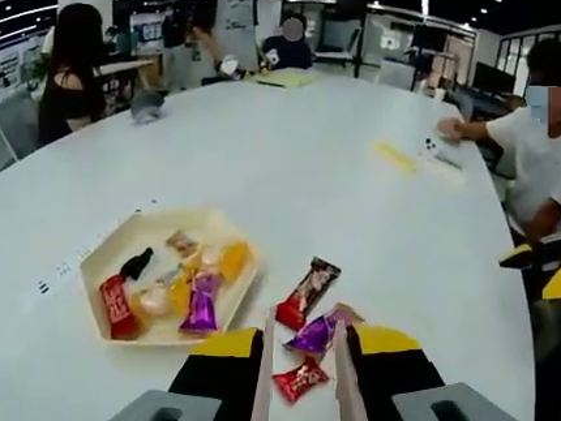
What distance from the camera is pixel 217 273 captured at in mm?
290

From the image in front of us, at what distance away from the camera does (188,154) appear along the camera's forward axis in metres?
0.565

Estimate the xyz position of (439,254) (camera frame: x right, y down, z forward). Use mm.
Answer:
(230, 67, 353)

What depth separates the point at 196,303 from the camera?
255mm

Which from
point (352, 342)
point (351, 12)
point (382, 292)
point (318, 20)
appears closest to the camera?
point (352, 342)

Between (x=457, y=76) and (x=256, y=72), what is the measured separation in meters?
5.344

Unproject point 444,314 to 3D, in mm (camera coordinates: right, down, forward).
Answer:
(192, 127, 271)

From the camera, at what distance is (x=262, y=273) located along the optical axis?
0.323 metres

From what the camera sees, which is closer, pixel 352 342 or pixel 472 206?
pixel 352 342

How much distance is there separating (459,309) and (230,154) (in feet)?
1.659

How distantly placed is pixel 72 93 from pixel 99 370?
0.863 metres

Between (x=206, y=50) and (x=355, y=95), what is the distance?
80.4cm

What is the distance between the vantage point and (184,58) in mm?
3796

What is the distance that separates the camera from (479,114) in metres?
2.256

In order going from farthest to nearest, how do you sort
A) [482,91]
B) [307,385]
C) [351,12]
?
[482,91] > [351,12] > [307,385]

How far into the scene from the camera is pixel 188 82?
402.2 centimetres

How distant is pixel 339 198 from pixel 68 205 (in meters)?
0.493

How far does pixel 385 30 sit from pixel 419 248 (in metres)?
6.123

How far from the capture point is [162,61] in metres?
3.576

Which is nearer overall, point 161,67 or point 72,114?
point 72,114

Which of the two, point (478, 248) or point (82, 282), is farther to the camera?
point (478, 248)

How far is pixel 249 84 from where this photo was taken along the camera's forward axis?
1208 millimetres

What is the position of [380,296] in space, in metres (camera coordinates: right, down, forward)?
(0.115, 0.102, 0.298)
